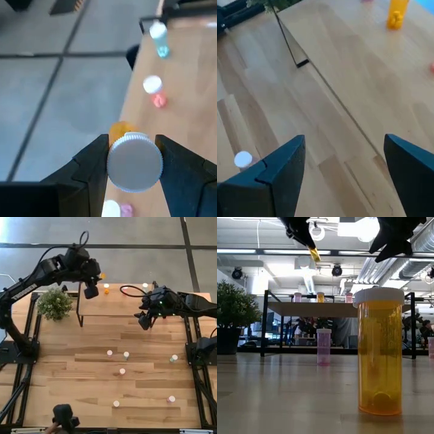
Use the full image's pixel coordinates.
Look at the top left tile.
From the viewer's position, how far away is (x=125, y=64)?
5.449 feet

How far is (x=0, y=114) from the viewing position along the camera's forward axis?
207.4cm

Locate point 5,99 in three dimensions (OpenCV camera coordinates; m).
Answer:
(-1.104, -0.100, 2.146)

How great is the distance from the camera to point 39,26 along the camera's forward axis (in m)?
2.475

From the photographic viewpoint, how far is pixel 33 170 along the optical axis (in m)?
1.587

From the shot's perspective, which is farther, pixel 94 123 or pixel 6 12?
pixel 6 12

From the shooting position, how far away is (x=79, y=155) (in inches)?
3.02

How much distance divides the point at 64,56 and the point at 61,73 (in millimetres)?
216

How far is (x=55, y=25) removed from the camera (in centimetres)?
234.4

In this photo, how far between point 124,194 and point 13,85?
222.3 cm

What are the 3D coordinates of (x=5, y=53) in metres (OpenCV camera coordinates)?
(-1.305, -0.694, 2.538)

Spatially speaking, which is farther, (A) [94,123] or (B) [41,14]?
(B) [41,14]

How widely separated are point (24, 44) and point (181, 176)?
2.712m

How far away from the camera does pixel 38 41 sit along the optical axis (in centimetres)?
234.9

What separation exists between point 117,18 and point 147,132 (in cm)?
188.7

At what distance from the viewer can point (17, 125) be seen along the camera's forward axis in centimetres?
189.9

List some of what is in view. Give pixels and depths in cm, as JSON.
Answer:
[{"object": "orange bottle", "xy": [133, 161], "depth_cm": 8.5}]

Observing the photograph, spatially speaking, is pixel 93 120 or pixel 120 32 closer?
pixel 93 120
